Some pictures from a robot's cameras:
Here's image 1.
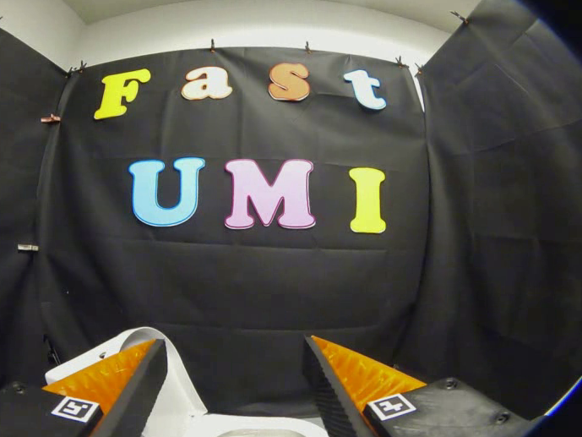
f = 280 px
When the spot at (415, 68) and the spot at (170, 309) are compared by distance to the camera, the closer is the spot at (170, 309).
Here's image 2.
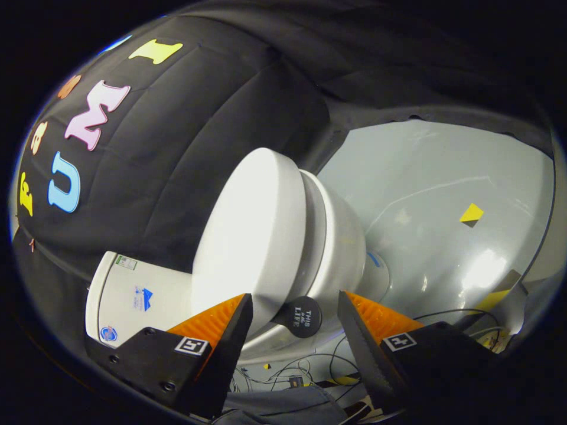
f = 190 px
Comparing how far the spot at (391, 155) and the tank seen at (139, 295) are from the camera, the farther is the spot at (391, 155).
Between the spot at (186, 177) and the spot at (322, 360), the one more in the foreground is the spot at (322, 360).
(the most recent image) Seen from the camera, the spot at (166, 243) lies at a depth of 0.762 m.
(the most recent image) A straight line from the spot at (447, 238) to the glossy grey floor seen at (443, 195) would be 0.107 m long.
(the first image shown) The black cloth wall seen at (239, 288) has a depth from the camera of 0.939 m.
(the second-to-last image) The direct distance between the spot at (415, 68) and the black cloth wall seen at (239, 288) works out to 1.726 m.
